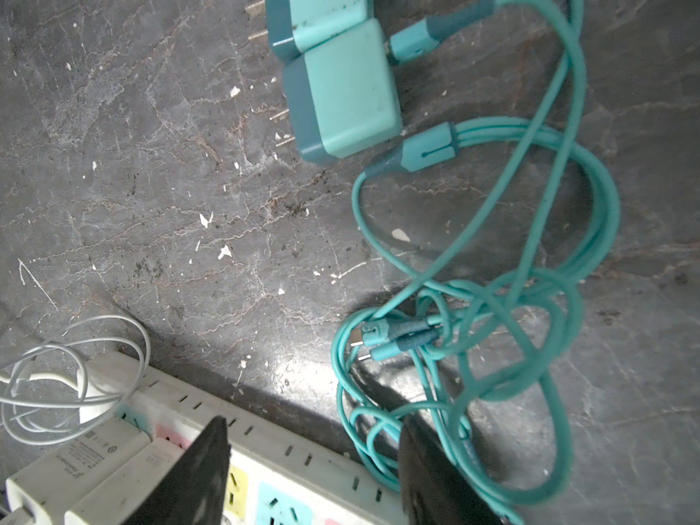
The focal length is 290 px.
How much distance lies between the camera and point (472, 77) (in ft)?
0.442

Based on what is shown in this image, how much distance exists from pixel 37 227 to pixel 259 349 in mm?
245

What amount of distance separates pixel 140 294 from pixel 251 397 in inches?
4.54

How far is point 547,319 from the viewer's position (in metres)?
0.143

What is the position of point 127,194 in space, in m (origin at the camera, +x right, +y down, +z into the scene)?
(-0.165, -0.047, 0.199)

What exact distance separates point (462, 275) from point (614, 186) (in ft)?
0.197

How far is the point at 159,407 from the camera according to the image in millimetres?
184

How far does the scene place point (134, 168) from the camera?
0.635 ft

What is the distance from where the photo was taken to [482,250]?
0.145m

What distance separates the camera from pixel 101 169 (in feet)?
0.664

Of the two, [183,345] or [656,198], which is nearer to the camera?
[656,198]

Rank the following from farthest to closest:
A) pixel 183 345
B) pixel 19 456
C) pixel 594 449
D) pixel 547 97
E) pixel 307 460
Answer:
pixel 19 456 > pixel 183 345 > pixel 307 460 > pixel 594 449 > pixel 547 97

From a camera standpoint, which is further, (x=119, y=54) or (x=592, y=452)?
(x=119, y=54)

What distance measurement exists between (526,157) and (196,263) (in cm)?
19.4

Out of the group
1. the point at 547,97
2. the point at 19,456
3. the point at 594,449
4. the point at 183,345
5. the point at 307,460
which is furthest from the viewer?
the point at 19,456

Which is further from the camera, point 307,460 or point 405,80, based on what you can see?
point 307,460

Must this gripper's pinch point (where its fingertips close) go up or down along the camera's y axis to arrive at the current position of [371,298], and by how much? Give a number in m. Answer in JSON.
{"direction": "up", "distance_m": 0.032}

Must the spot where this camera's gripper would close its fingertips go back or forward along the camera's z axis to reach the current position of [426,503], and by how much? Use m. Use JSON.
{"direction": "back", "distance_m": 0.019}

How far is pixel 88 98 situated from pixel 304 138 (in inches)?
7.64

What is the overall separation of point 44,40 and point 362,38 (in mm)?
263

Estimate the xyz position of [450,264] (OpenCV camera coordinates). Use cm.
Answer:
(4.7, 0.1, 14.9)

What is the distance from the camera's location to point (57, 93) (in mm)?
203

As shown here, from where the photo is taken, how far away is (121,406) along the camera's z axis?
0.632 ft

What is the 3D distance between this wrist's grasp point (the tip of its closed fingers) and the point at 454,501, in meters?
0.045

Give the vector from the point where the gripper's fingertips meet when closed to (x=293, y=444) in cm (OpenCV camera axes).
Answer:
(-2.3, 5.6, 8.7)

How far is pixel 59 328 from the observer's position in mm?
250

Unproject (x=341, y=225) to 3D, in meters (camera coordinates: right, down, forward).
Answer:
(-0.006, -0.019, 0.160)
